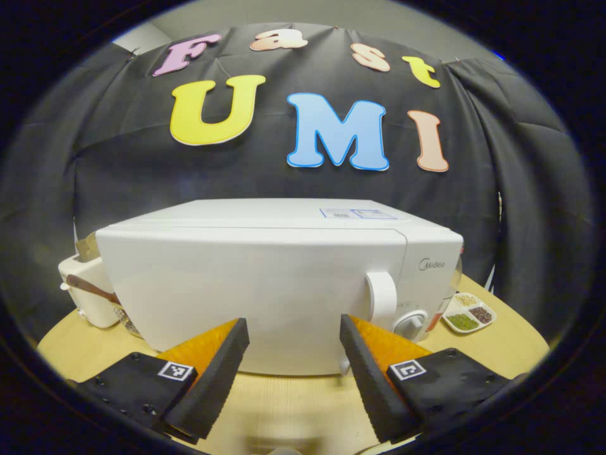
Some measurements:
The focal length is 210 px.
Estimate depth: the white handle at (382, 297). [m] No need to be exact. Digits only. 0.15
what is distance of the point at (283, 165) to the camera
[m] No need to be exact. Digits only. 0.60
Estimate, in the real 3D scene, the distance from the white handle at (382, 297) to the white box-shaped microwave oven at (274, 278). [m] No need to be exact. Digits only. 0.09
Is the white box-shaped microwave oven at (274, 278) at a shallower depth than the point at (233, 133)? Yes
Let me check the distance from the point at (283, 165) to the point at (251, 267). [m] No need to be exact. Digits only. 0.50
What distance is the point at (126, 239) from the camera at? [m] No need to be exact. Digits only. 0.15
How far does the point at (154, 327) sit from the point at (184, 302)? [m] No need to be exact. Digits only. 0.11
